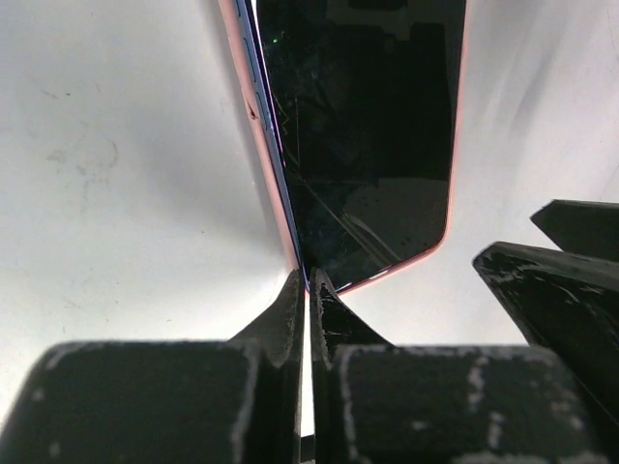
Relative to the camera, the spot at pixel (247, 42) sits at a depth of 10.9 centimeters.
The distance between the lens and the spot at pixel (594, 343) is 10.5 centimeters.
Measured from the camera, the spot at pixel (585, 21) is 16.0 centimeters away.
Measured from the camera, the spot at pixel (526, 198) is 19.8 centimeters away.
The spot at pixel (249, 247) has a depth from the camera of 14.7 centimeters.
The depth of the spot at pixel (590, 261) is 10.8 centimeters.
